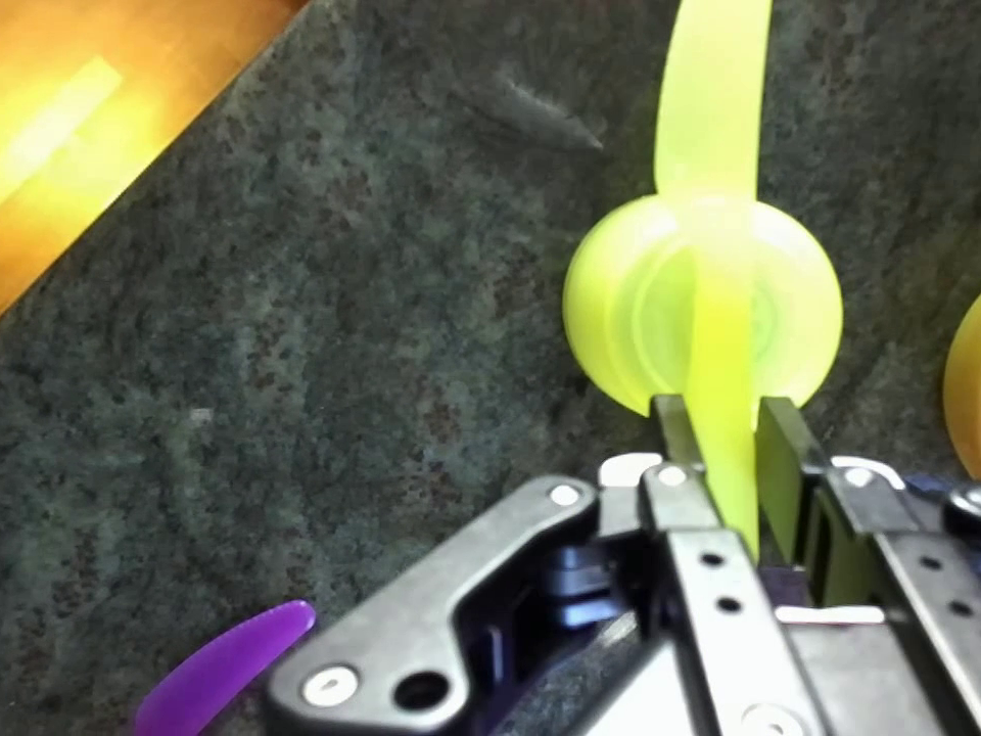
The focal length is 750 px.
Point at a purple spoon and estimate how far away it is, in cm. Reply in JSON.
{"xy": [193, 693], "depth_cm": 26.6}
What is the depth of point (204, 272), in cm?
25.0
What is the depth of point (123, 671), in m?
0.266
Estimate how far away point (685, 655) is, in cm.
8.3
